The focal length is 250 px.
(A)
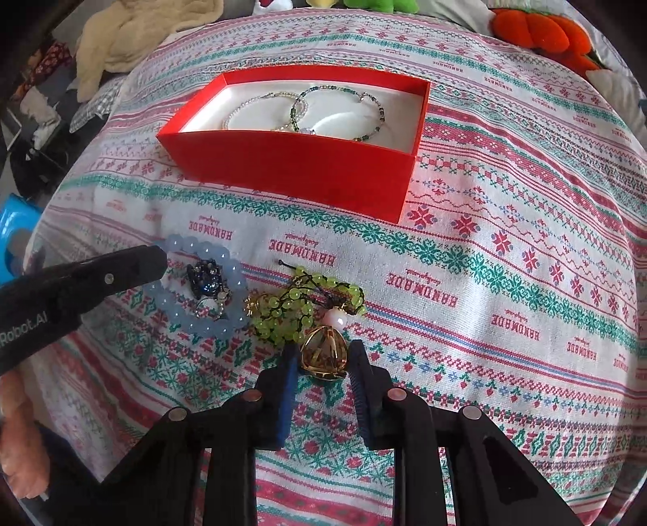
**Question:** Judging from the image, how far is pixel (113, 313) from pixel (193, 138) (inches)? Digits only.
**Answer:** 5.4

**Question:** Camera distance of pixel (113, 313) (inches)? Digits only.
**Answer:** 5.4

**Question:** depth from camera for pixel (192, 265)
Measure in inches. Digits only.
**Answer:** 5.8

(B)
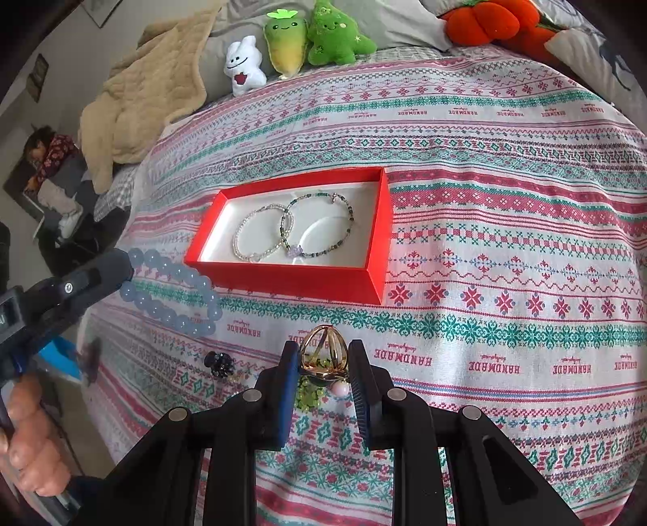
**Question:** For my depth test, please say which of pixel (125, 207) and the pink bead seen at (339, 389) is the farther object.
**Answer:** pixel (125, 207)

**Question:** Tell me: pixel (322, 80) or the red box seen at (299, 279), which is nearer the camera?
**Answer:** red box seen at (299, 279)

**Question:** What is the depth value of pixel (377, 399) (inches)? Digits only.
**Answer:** 3.0

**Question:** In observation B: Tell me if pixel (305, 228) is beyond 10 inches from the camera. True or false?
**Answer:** false

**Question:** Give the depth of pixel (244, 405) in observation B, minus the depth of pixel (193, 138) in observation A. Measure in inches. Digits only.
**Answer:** -2.0

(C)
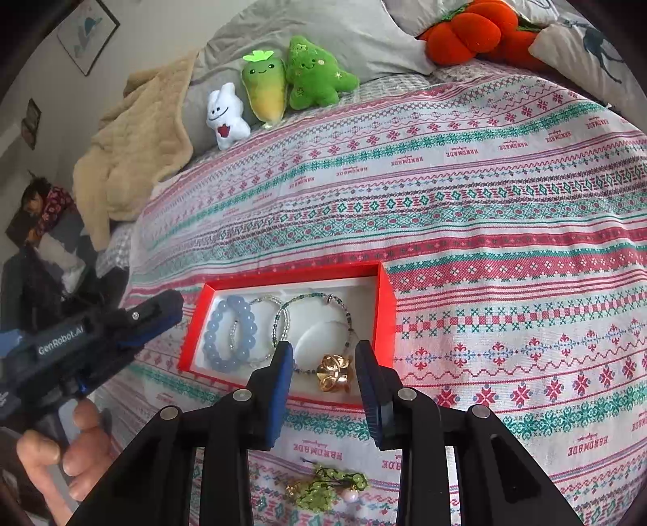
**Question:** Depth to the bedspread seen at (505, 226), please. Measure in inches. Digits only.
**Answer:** 6.9

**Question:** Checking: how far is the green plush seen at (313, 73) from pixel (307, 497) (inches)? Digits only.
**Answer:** 25.9

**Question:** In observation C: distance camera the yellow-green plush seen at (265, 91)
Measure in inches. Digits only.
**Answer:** 17.2

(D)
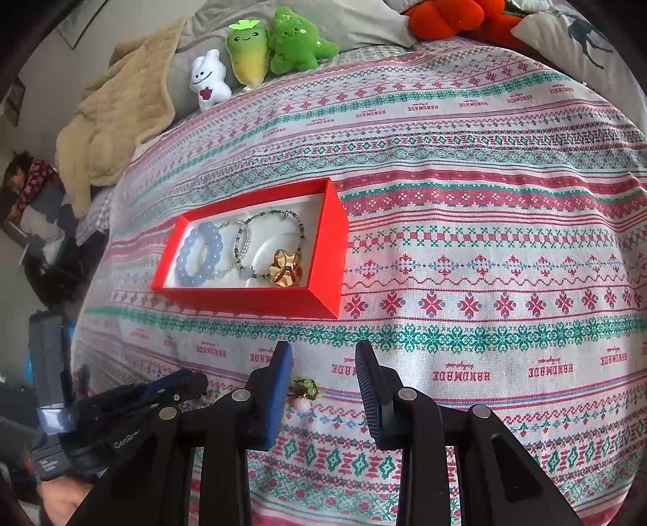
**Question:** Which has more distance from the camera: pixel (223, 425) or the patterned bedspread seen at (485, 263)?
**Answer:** patterned bedspread seen at (485, 263)

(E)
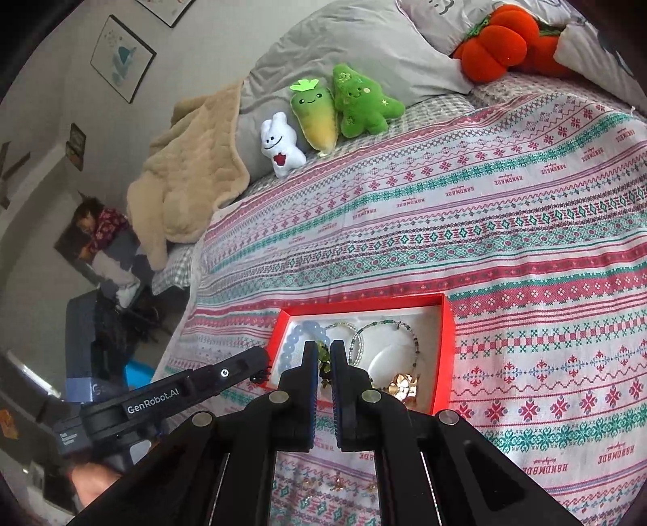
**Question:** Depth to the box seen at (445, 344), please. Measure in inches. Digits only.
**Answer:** 6.2

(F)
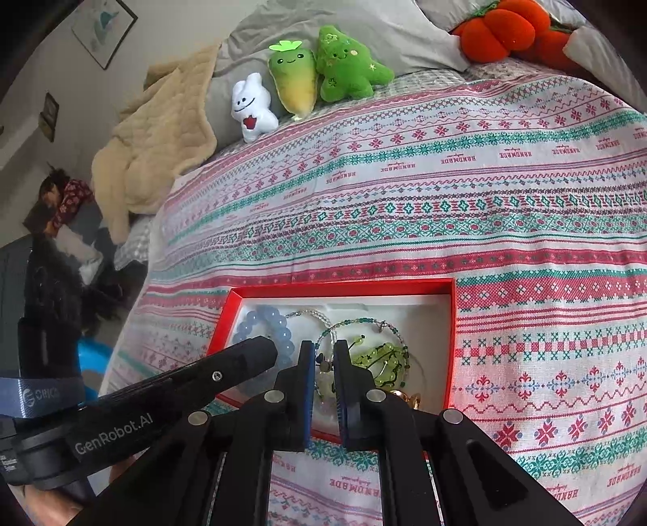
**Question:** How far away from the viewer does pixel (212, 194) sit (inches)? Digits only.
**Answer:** 17.4

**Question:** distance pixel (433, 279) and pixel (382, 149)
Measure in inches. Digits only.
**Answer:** 8.4

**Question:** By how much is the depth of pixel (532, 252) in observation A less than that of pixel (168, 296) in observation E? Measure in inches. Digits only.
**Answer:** 38.9

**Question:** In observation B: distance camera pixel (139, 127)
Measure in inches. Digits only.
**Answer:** 23.6

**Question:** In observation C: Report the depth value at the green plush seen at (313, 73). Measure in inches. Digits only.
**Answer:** 15.3

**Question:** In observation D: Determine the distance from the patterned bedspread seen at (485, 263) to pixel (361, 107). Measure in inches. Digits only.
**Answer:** 10.4

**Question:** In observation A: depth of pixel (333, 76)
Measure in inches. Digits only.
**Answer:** 5.4

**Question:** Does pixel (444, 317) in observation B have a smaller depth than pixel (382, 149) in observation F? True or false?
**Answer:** true

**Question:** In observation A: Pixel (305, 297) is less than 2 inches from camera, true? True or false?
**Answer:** false

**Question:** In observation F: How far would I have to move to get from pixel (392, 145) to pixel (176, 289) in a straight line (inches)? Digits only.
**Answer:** 14.8

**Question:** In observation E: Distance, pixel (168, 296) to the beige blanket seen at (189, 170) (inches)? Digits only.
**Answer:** 25.6

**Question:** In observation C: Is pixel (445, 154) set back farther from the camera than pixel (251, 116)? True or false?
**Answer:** false

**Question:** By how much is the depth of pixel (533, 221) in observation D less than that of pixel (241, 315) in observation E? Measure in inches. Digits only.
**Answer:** 9.5

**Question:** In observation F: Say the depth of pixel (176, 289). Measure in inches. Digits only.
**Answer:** 13.9

